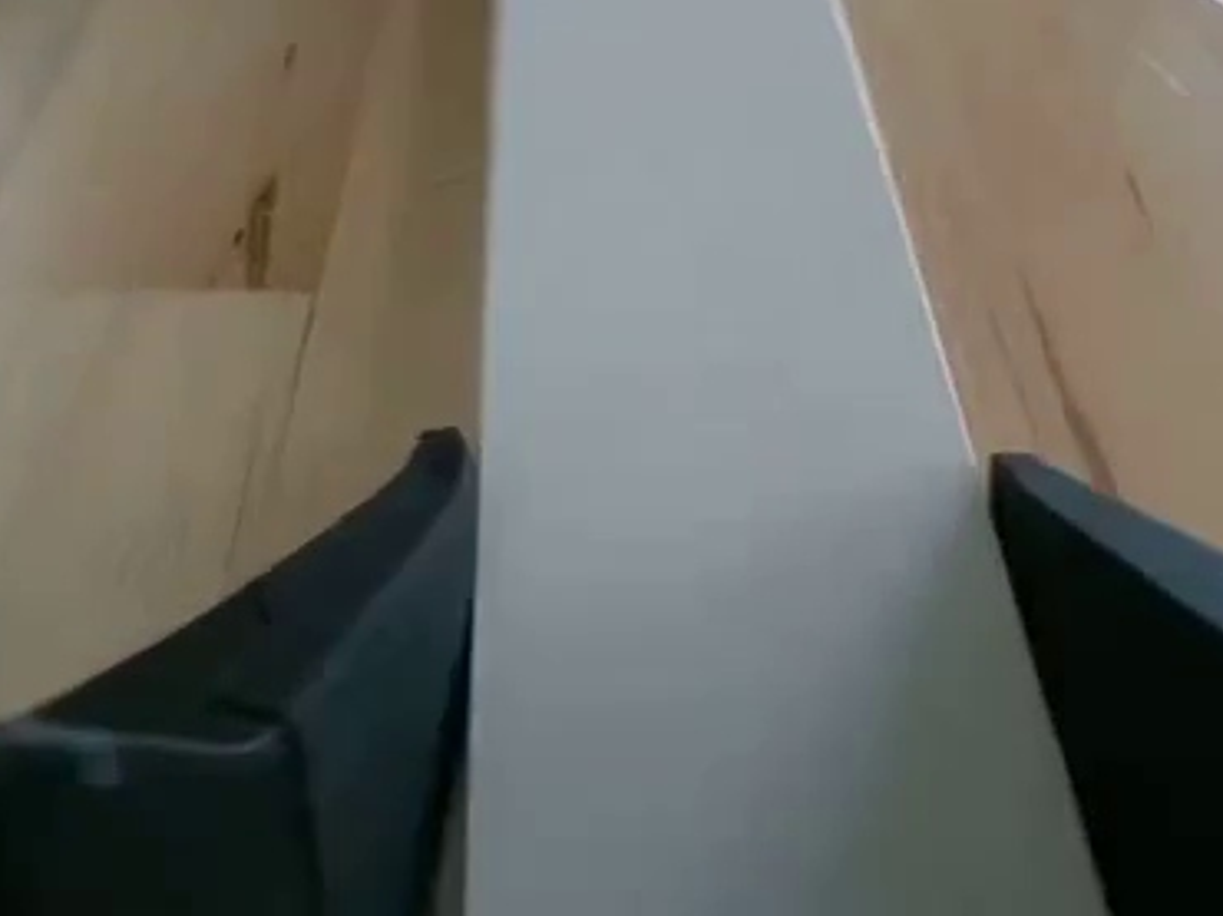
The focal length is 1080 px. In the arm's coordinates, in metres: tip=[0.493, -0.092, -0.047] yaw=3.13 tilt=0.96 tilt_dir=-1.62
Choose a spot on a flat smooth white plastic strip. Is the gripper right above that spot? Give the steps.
Flat smooth white plastic strip: at (692, 289)
Spot straight below the gripper: (745, 505)
Gap right in the picture ≈ -0.005 m
Gap up in the picture ≈ 0.023 m
Picture right, in the arm's axes = (cos(yaw), sin(yaw)) = (cos(3.13), sin(3.13)) = (-1.000, 0.012)
Picture up, in the arm's axes = (-sin(yaw), cos(yaw)) = (-0.012, -1.000)
Move = gap right × picture right + gap up × picture up = -0.005 × (-1.000, 0.012) + 0.023 × (-0.012, -1.000) = (0.005, -0.023) m
New position = tip + move = (0.493, -0.092) + (0.005, -0.023) = (0.498, -0.115) m
Distance to move = √(0.005² + (-0.023)²) = 0.024 m
Lined up (within 0.02 m)? 0.024 ≥ 0.02, so no
